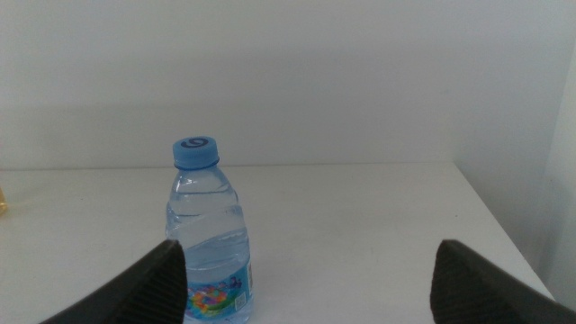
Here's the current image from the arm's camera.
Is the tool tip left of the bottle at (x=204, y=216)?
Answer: nope
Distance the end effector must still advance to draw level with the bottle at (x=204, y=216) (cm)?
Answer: about 17.3 cm
